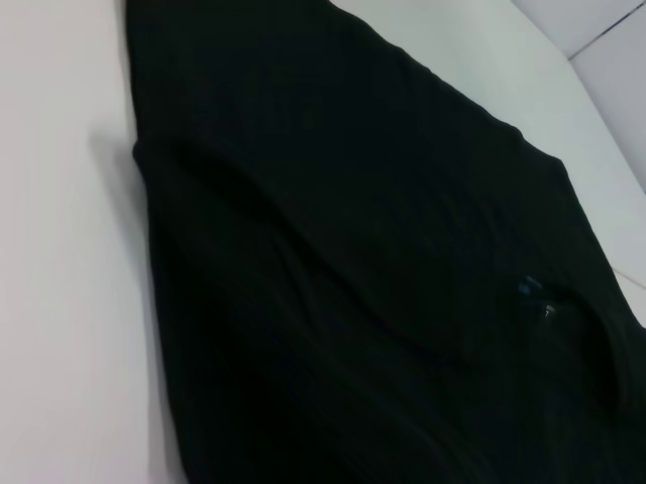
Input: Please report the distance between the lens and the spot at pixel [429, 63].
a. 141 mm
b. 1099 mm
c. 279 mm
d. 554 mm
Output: d
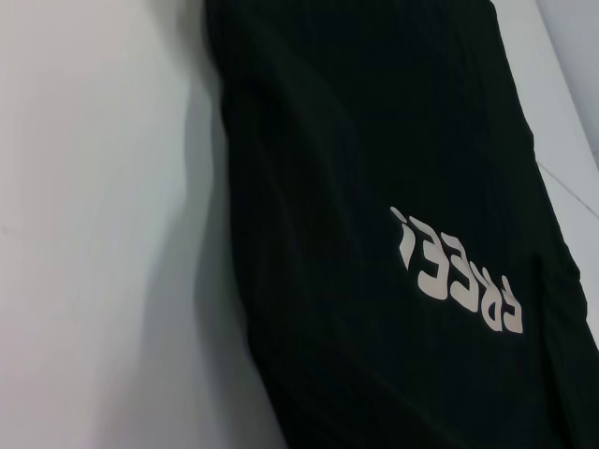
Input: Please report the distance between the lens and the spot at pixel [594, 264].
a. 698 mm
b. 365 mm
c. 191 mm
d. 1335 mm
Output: a
